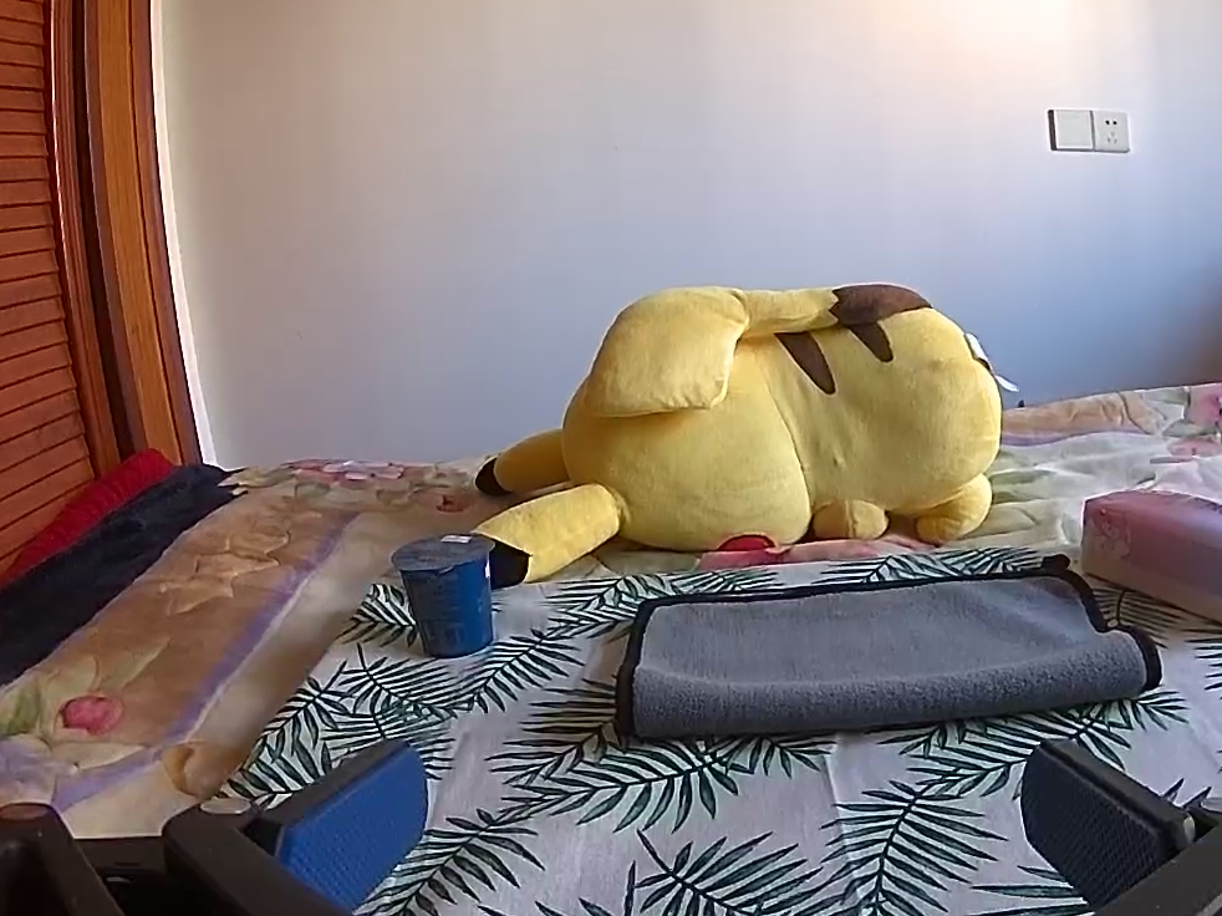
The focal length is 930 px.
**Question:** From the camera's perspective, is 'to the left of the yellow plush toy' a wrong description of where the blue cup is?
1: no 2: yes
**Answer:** 1

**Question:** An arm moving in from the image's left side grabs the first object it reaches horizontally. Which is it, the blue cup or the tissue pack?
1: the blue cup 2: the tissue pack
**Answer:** 1

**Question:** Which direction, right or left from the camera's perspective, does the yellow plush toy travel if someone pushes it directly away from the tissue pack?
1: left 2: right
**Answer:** 1

